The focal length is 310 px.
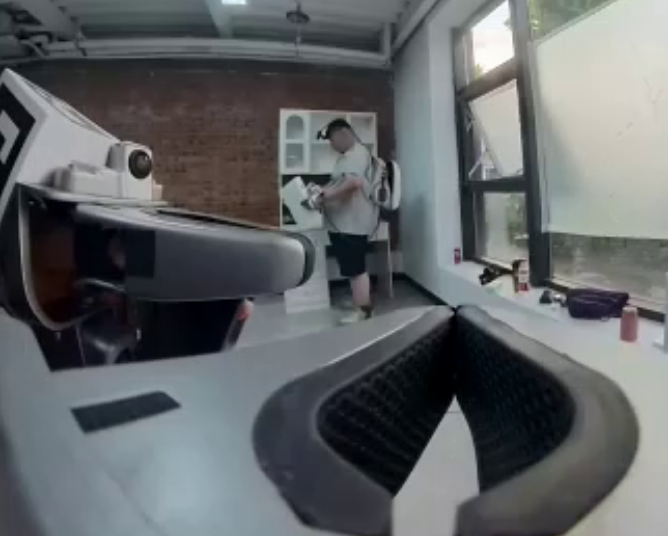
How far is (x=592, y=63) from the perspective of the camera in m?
1.002

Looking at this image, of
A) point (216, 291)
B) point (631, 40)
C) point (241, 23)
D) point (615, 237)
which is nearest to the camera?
point (216, 291)

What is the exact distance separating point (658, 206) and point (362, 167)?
194.2 cm

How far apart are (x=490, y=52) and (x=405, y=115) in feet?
3.938

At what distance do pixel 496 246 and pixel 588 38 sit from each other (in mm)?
1710

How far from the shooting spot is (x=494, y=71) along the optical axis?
177.5 centimetres

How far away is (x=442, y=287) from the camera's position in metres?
2.641

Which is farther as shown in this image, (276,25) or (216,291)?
(276,25)

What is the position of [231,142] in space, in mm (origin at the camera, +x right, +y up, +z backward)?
(-1128, 1220, -3255)

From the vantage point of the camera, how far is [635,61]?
29.82 inches

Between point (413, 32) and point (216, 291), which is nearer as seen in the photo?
point (216, 291)

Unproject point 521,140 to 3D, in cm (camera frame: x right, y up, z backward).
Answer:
(116.5, 77.0, -163.3)

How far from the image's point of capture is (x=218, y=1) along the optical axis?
222.6cm

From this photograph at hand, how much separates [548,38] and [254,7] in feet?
9.128

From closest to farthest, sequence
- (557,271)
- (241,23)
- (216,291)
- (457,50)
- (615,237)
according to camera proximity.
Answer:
(216,291) < (615,237) < (557,271) < (457,50) < (241,23)

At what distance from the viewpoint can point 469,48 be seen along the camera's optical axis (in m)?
2.117

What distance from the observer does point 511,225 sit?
2.083 metres

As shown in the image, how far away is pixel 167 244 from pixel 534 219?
2017 mm

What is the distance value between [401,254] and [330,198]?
1.449 metres

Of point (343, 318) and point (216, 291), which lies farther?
point (343, 318)

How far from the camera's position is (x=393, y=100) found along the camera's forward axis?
3195mm

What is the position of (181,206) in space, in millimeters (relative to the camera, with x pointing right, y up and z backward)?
(-1609, 547, -3397)

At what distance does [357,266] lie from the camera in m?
2.591
